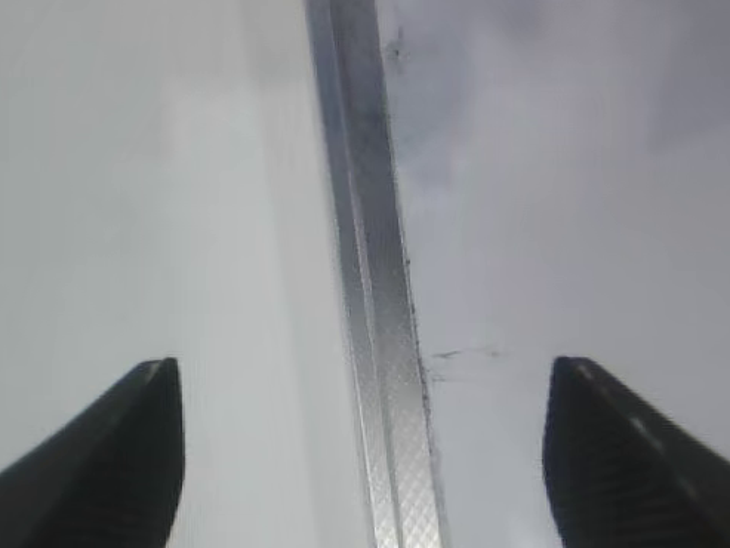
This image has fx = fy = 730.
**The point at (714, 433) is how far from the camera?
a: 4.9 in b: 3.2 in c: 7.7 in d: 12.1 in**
c

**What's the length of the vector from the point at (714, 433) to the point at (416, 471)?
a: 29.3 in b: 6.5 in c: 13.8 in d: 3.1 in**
d

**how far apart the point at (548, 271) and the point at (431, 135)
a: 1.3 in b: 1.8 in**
b

